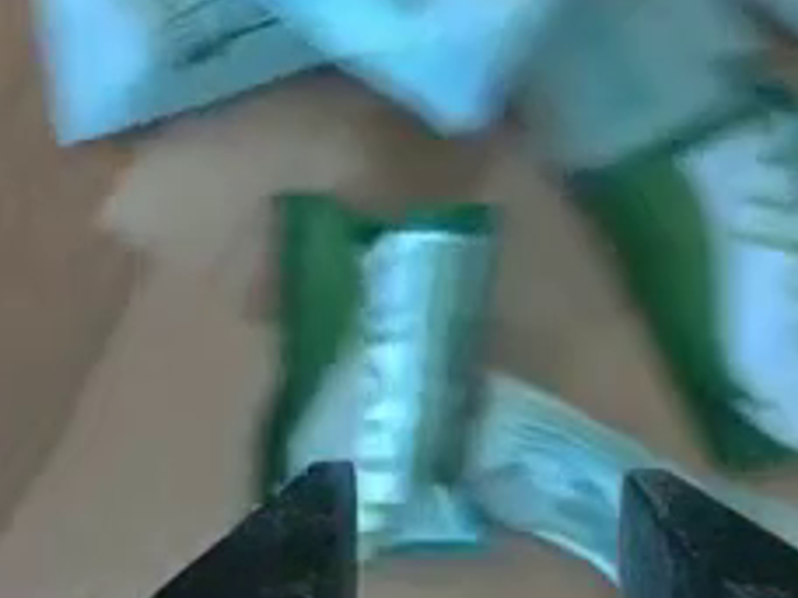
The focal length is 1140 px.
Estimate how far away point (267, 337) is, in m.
0.161
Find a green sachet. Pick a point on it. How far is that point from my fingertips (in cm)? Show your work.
Where the fingertips would meet: pixel (505, 531), depth ≈ 11.0 cm
Green sachet: pixel (386, 281), depth ≈ 15.3 cm
Ahead = object depth - fingertip depth = 15.3 - 11.0 = 4.3 cm
Right of the fingertips ≈ -1.2 cm
Down from the fingertips ≈ -2.6 cm
Distance = √(ahead² + right² + down²) = √(4.3² + (-1.2)² + (-2.6)²) = 5.2 cm
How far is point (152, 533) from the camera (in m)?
0.158
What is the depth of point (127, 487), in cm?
15.8
